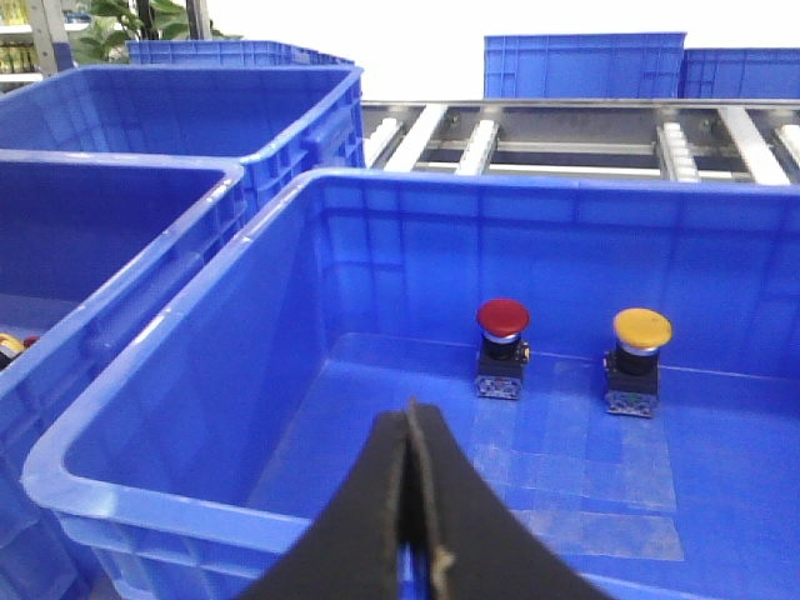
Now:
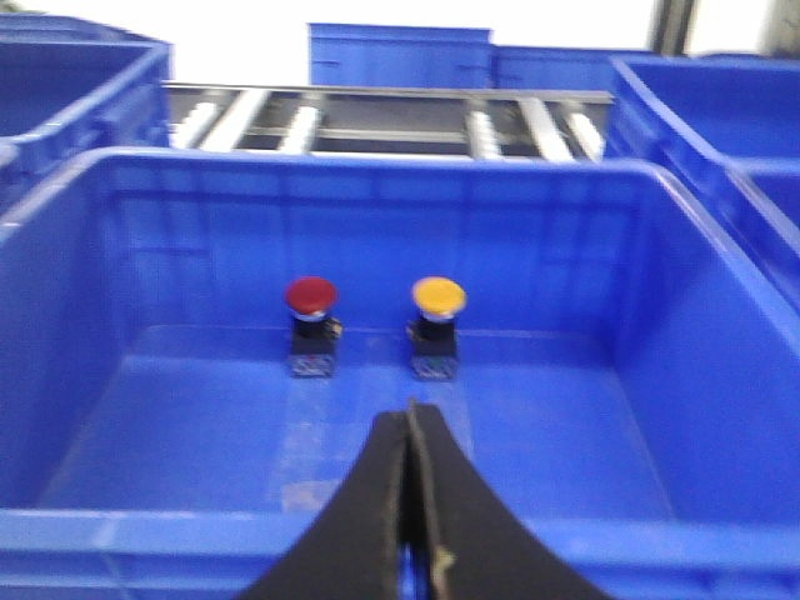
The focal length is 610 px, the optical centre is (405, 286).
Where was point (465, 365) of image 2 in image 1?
[666, 404]
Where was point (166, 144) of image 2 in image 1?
[358, 160]
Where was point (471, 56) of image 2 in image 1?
[660, 63]
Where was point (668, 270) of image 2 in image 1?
out of view
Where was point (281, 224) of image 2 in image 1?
[476, 244]
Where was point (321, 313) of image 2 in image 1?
[514, 336]
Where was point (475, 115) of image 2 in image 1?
[667, 126]
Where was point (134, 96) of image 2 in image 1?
[335, 117]
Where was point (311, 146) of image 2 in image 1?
[490, 160]
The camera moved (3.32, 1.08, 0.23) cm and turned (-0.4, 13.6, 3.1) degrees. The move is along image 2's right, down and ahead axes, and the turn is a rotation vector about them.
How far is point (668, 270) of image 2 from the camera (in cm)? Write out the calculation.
In image 1: out of view, so can't triangulate
Depth by eye ≈ 38.6 cm
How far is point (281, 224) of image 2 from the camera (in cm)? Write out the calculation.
In image 1: (476, 244)
Lens distortion: small
Corrected for the turn = (476, 244) rotated by (0.4, -13.6, -3.1) degrees = (328, 240)
Disparity in x = 328 - 281 = 47 px
Pixels from centre = 328 - 405 = -77 px
Depth = (focal length * move right - pixels from centre * move ahead) / disparity = (610 * 3.32 - (-77) * 0.23) / 47 = (2025.2 - (-17.71)) / 47 = 2042.91 / 47 = 43.5 cm
